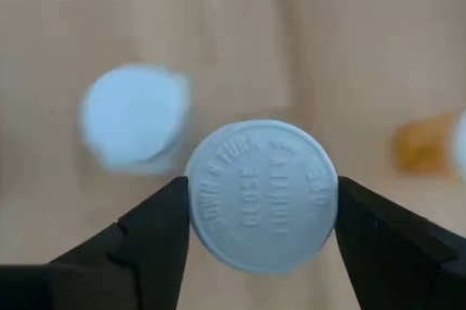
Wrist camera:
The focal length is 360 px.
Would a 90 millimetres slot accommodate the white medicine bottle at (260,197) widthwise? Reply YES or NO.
YES.
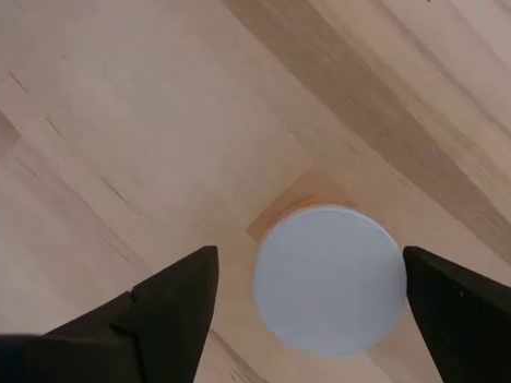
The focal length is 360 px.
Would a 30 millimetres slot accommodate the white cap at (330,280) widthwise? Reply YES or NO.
NO.
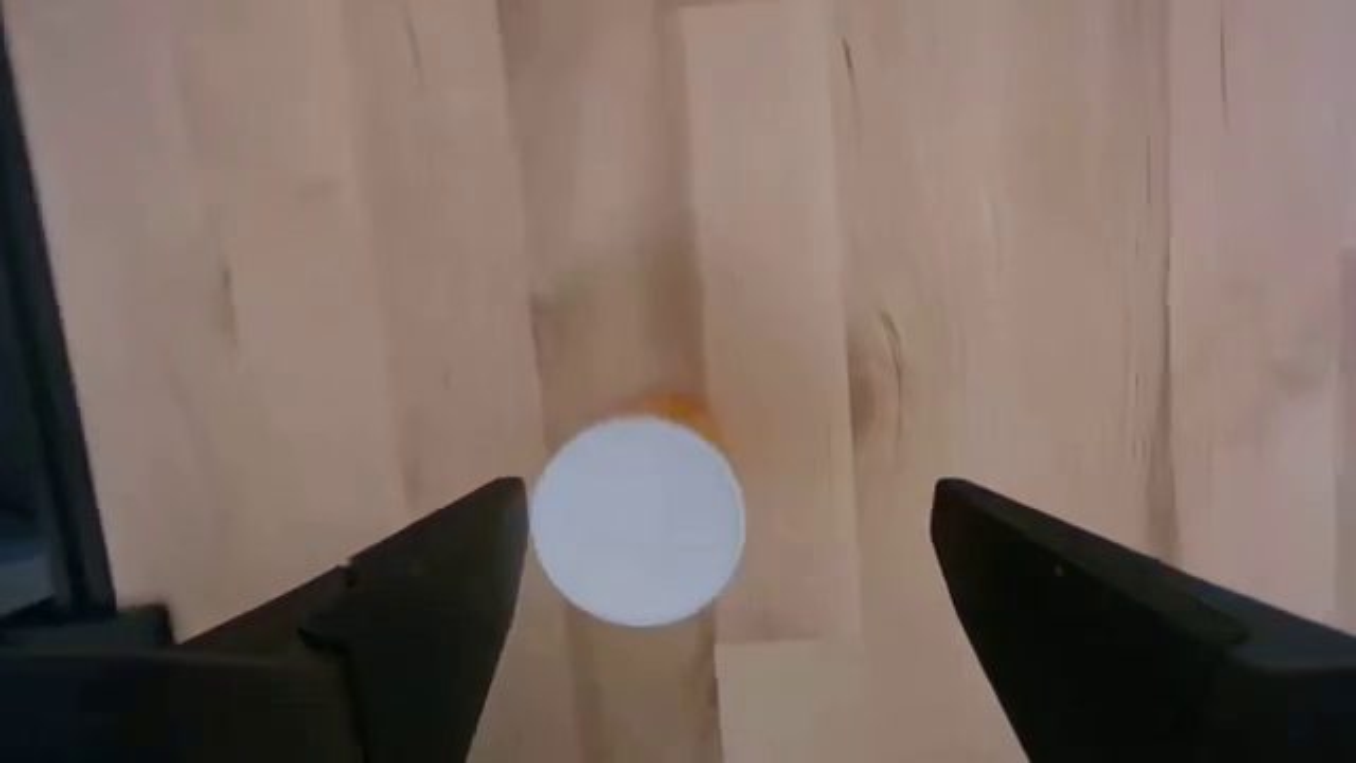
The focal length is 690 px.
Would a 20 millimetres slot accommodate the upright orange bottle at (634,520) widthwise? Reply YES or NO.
NO.
